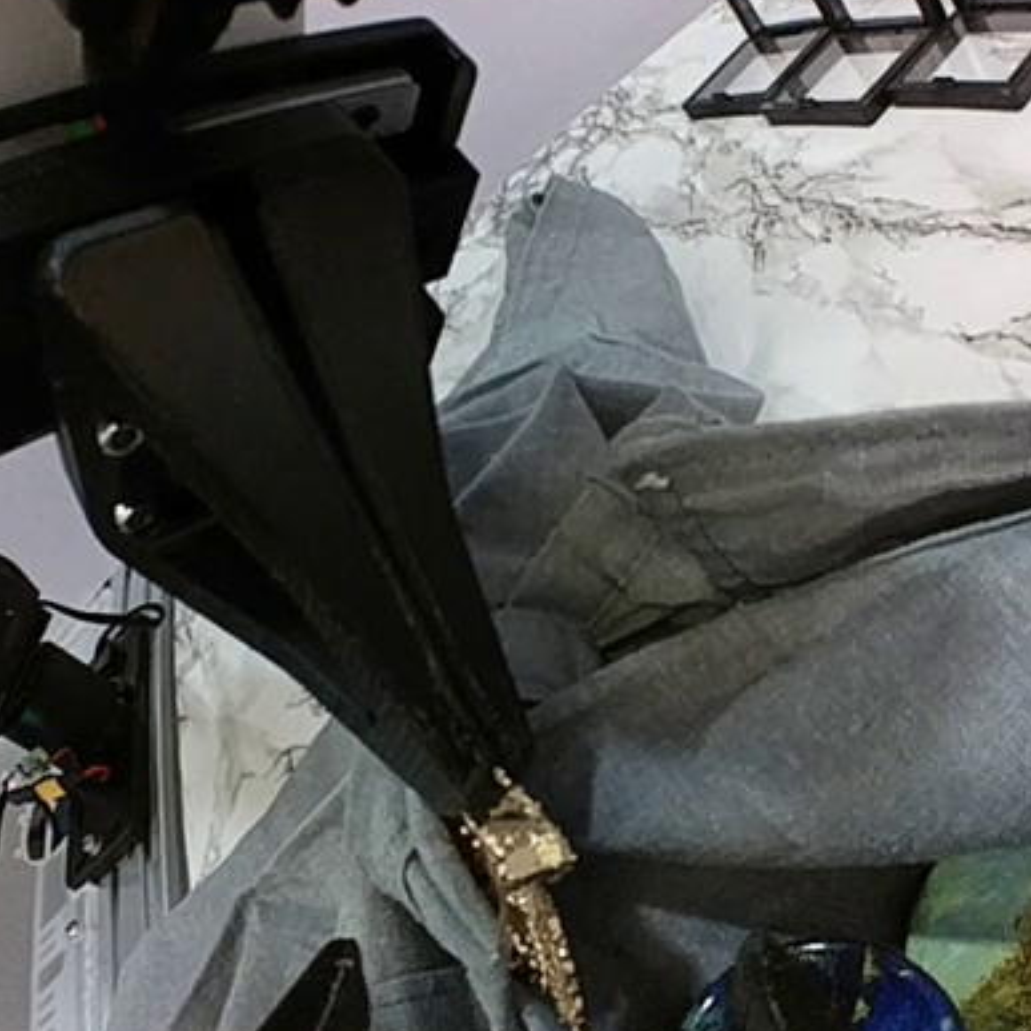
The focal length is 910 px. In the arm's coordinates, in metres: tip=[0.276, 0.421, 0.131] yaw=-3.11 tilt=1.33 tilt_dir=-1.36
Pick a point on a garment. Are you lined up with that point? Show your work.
Garment: at (827, 659)
Going straight down, the gripper lands at: (571, 988)
Gap right in the picture ≈ 0.037 m
Gap up in the picture ≈ 0.036 m
Picture right, in the arm's axes = (cos(yaw), sin(yaw)) = (cos(-3.11), sin(-3.11)) = (-1.000, -0.032)
Picture up, in the arm's axes = (-sin(yaw), cos(yaw)) = (0.032, -1.000)
Move = gap right × picture right + gap up × picture up = 0.037 × (-1.000, -0.032) + 0.036 × (0.032, -1.000) = (-0.036, -0.037) m
Target = tip + move = (0.276, 0.421) + (-0.036, -0.037) = (0.240, 0.384) m
Length of the move = √((-0.036)² + (-0.037)²) = 0.052 m
Lined up (within 0.02 m)? 0.052 ≥ 0.02, so no
